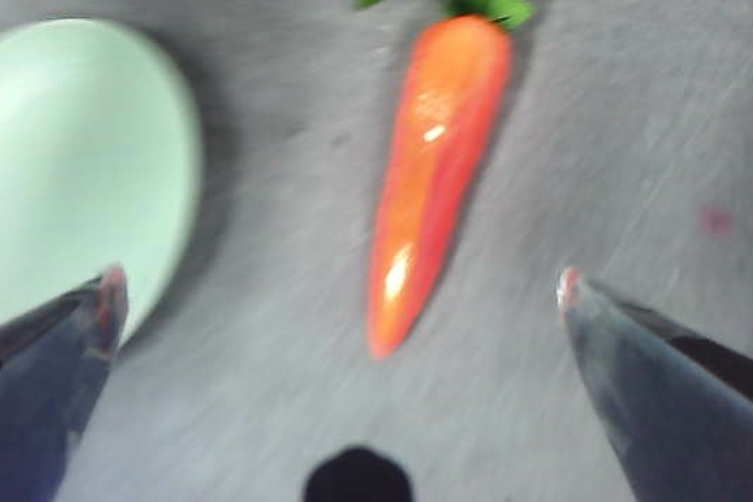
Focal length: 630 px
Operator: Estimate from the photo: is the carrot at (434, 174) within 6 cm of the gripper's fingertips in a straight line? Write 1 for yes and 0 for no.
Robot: 0
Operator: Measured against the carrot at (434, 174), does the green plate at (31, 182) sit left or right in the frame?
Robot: Left.
